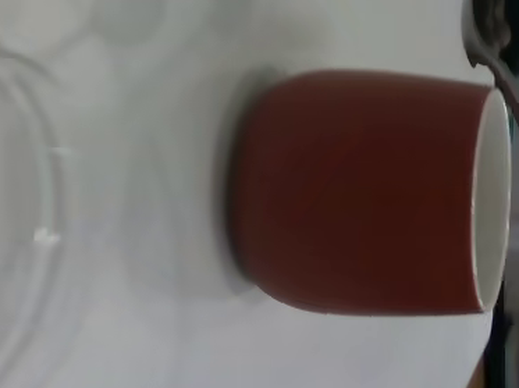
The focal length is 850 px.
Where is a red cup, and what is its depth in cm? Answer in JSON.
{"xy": [370, 198], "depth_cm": 27.7}
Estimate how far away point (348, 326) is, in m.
0.44
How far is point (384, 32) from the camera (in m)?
0.48
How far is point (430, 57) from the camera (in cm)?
58.6
